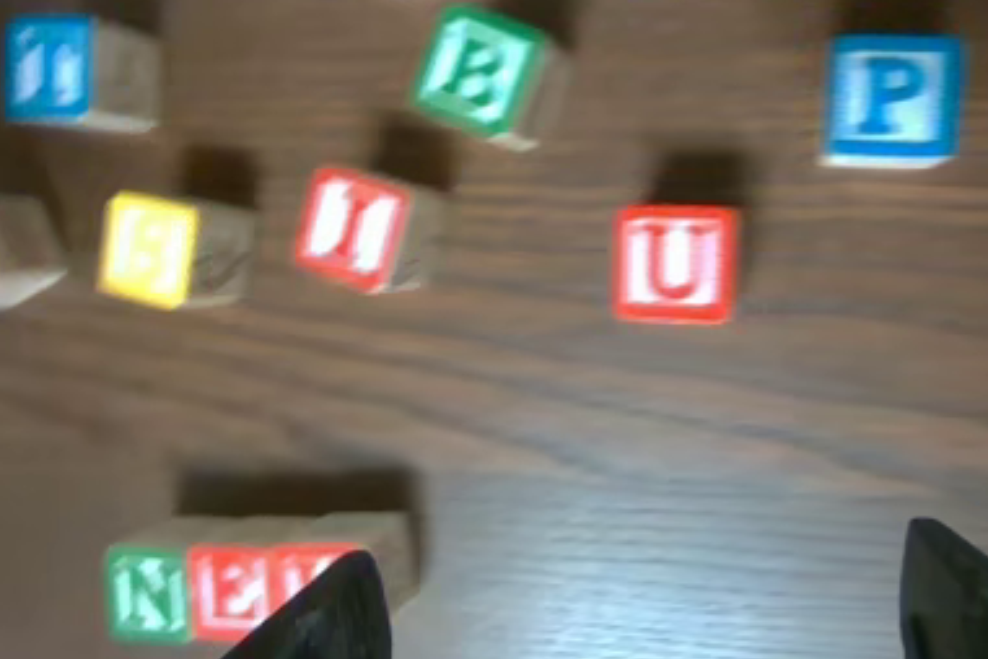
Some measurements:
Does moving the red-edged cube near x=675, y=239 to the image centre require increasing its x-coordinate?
no
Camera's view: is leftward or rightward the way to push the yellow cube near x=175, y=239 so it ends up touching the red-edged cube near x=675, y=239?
rightward
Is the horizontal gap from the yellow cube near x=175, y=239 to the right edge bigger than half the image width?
yes
